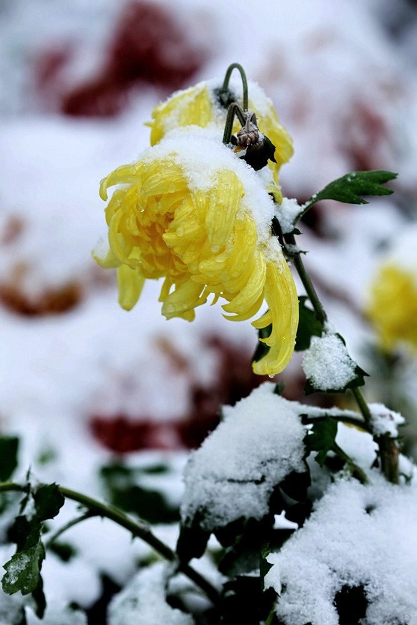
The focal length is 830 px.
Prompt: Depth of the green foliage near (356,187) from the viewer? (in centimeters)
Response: 31.0 centimeters

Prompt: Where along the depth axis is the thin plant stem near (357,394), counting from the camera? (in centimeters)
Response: 32.3 centimeters

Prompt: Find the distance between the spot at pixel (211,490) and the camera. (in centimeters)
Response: 33.9 centimeters

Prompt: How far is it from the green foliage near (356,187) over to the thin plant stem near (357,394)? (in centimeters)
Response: 8.0 centimeters

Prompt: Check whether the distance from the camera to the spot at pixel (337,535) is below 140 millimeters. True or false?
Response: false

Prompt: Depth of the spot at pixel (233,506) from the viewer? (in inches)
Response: 13.1 inches

